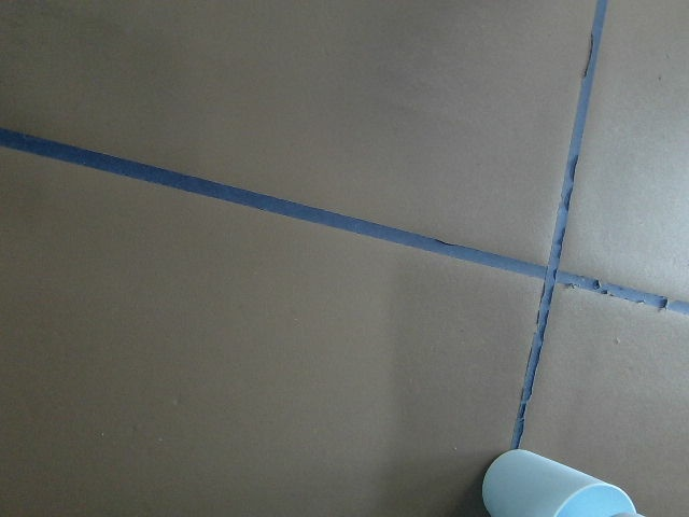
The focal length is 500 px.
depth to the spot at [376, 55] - 344 millimetres
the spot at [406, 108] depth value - 352 millimetres
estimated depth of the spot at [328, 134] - 336 millimetres
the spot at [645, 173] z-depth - 420 millimetres
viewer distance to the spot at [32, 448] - 291 millimetres
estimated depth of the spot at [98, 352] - 299 millimetres
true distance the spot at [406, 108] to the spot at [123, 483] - 306 millimetres
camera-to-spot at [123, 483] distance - 307 millimetres
